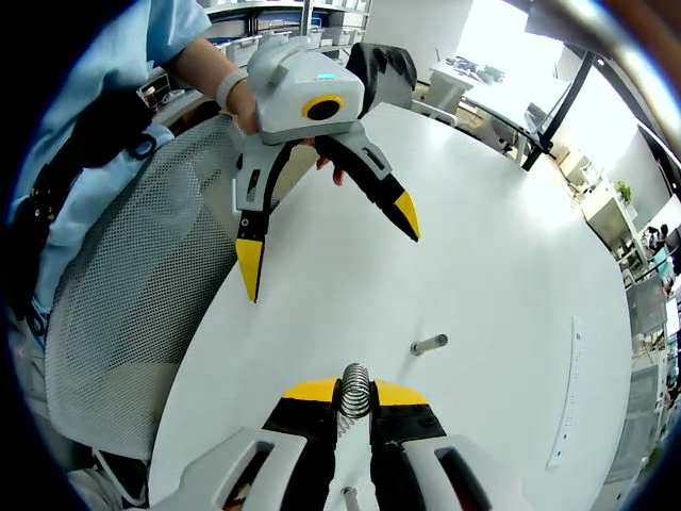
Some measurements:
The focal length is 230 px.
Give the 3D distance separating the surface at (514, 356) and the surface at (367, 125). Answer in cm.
52.3 cm.

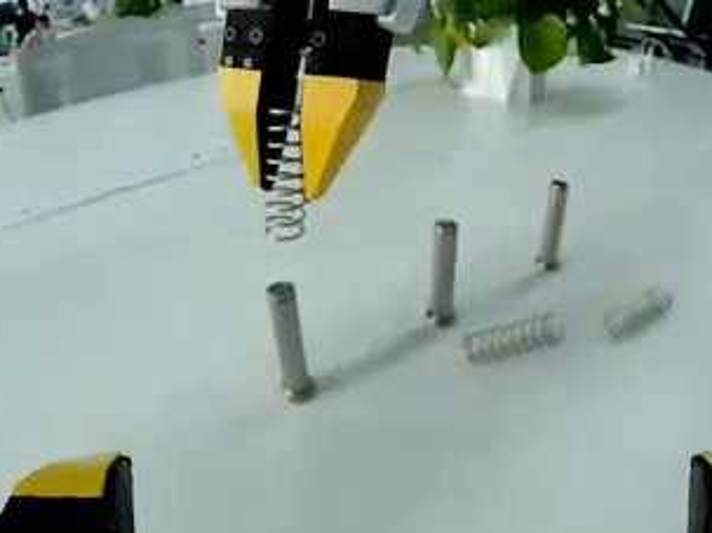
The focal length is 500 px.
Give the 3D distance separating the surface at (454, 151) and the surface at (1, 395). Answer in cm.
45.8 cm.

